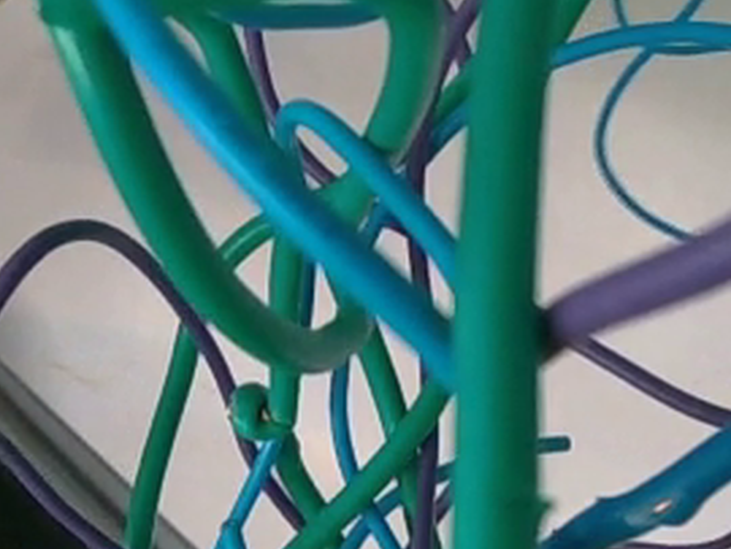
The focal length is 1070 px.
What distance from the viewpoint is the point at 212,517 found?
382 mm

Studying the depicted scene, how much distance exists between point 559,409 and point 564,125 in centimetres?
8.0

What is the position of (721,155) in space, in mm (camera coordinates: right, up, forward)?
(90, 30, 265)

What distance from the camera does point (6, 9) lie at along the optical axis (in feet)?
1.84

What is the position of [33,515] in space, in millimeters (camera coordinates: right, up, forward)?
(-140, -102, 455)

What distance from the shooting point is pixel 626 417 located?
0.891 ft

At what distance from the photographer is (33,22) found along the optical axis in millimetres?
539

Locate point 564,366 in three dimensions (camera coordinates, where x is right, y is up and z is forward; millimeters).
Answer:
(54, -25, 287)

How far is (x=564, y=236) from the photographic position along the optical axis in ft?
0.97

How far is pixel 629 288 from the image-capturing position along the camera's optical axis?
0.200 feet

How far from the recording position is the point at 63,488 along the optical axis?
1.473 feet

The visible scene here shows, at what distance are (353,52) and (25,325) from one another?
22.2cm

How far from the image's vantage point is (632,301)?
0.06 metres

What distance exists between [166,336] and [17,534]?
12.0 cm

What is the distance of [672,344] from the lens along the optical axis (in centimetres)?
26.6
